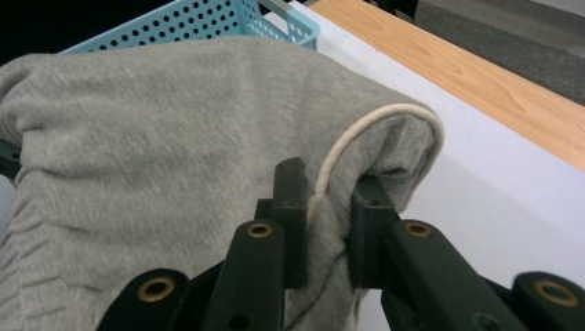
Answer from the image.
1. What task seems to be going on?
Handling or folding a garment
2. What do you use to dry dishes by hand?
A dish towel
3. Guess how far the blue basket located at x=207, y=21 is from the lens.
427 mm.
4. So how far is the spot at pixel x=536, y=36 from the blue basket located at x=207, y=21?
1497 mm.
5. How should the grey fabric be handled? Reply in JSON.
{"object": "grey fabric", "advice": "Grip a fold firmly and lift slowly so it doesn't snag or slip."}
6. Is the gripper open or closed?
The gripper is mostly closed, with a fold of fabric between its fingers.
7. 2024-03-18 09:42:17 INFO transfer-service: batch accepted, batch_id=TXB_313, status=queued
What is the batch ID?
TXB_313
